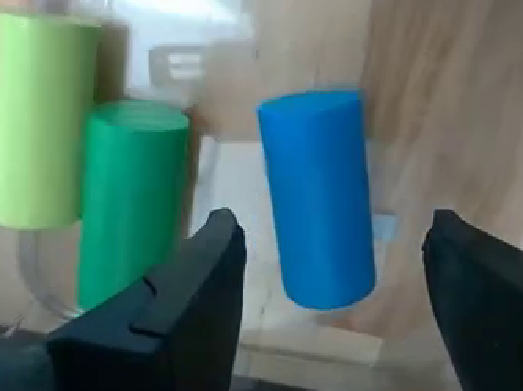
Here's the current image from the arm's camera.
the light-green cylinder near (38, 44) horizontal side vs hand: left
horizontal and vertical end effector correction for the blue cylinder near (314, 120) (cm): left by 0.3 and up by 1.7
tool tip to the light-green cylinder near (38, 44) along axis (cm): 3.6
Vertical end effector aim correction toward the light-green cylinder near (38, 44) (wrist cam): up
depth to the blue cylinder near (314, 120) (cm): 13.5
